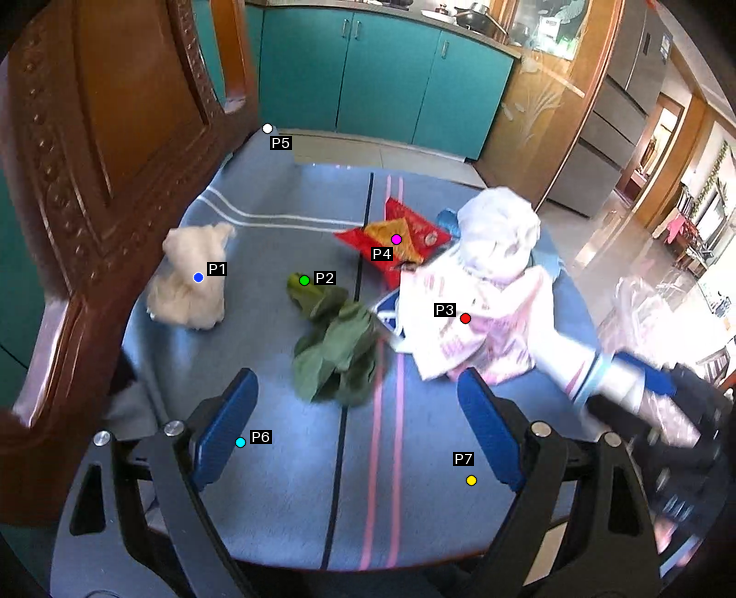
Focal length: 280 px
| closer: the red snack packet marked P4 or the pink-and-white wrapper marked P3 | the pink-and-white wrapper |
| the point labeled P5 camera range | 0.278 m |
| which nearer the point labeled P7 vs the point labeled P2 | the point labeled P7 |
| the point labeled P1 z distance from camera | 0.150 m |
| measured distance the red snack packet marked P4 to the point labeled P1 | 0.157 m |
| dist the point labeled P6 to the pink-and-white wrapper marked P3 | 0.150 m |
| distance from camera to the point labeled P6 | 0.141 m |
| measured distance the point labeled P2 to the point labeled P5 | 0.210 m |
